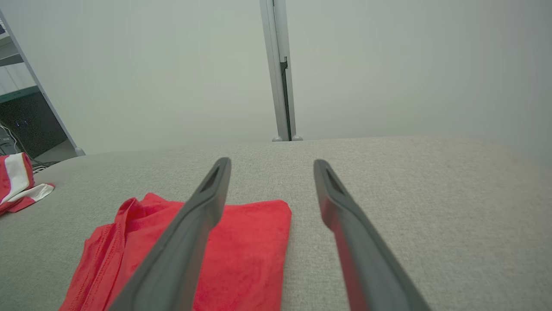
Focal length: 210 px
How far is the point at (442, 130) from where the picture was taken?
637 mm.

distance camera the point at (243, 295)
156 mm.

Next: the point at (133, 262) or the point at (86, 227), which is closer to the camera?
The point at (133, 262).

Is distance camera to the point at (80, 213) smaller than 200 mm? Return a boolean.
False

